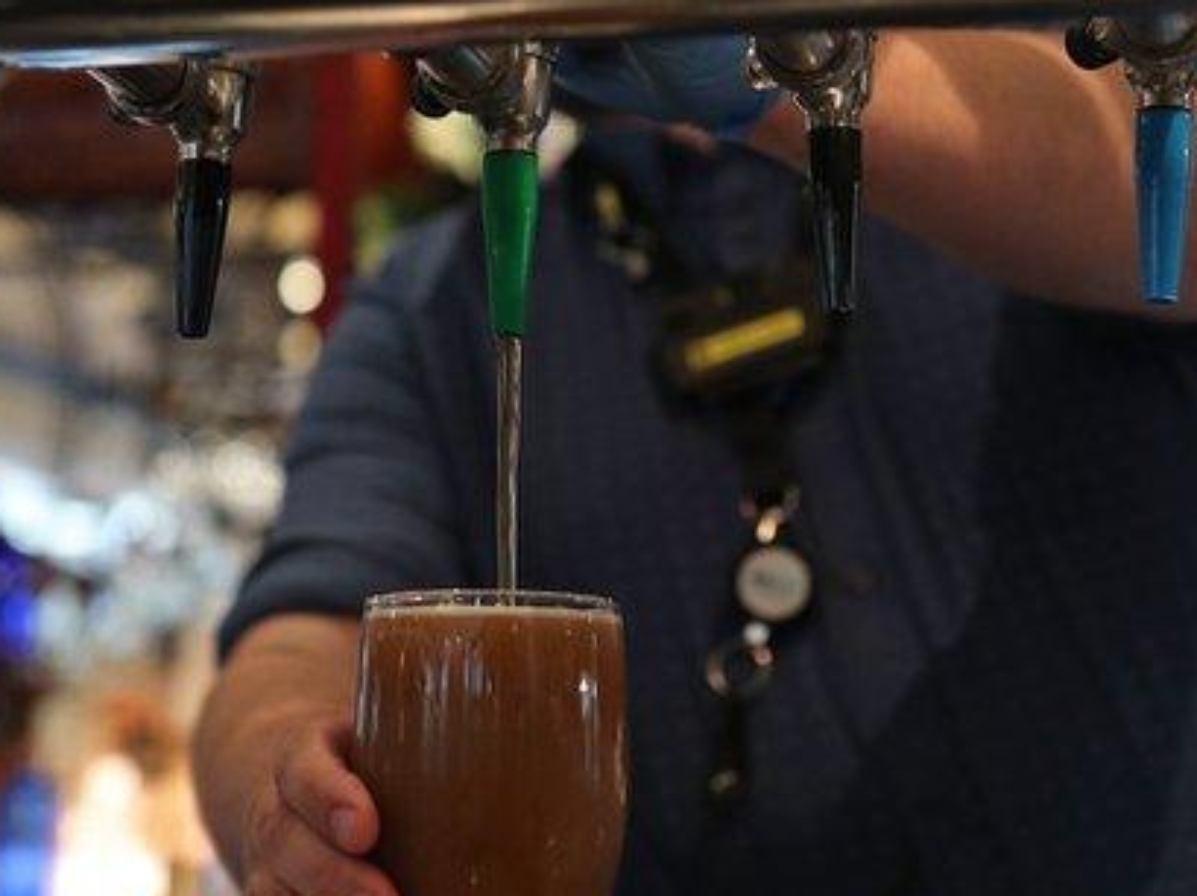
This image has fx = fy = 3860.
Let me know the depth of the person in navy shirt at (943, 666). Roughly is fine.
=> 1.4 m
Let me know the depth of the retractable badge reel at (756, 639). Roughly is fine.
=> 1.4 m
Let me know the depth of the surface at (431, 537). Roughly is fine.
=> 1.5 m
